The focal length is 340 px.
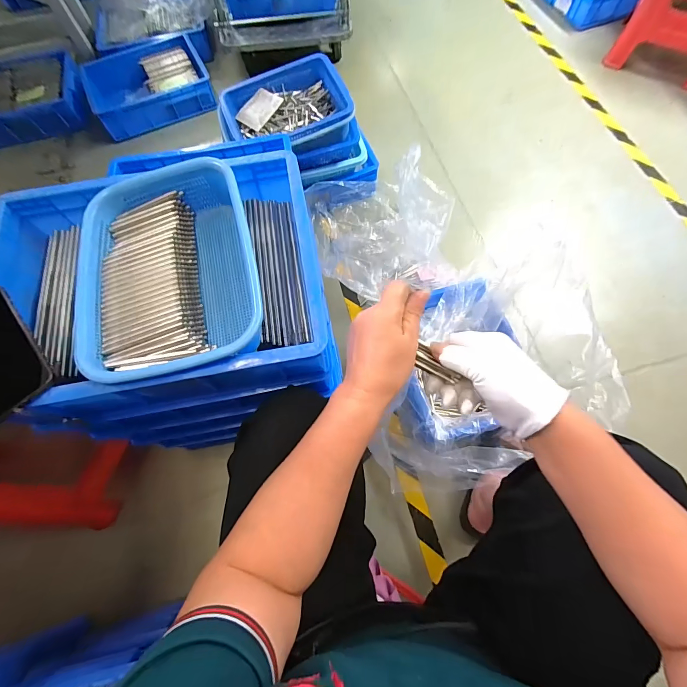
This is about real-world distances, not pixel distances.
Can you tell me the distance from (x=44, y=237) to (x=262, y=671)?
59.7cm

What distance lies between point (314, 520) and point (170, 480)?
0.65 m

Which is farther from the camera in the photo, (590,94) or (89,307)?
(590,94)

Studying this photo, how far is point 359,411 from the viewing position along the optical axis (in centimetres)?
31.5

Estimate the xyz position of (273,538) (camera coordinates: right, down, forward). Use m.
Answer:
(-0.060, 0.167, 0.291)

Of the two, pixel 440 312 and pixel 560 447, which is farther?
pixel 440 312

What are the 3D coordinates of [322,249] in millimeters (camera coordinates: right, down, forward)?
(-57, -257, 934)

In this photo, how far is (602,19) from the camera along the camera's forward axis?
49.89 inches

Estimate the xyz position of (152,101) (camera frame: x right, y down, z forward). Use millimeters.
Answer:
(-665, -841, 1185)

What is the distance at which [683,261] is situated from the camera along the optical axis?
0.93 metres

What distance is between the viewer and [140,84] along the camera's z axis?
52.31 inches

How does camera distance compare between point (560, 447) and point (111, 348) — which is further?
point (111, 348)

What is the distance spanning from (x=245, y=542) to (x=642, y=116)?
5.469 feet

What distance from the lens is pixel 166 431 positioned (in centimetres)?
63.1

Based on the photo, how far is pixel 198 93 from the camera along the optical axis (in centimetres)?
119.7

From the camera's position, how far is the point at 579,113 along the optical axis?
1201mm

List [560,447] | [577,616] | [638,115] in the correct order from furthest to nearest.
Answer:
1. [638,115]
2. [577,616]
3. [560,447]

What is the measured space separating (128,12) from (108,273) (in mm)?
1560

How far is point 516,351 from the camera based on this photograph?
31.5 centimetres

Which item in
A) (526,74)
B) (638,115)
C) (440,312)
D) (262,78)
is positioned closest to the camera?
(440,312)

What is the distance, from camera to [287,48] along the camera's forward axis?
1246 mm

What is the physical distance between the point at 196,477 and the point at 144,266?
0.58 metres

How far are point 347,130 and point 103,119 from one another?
0.89m
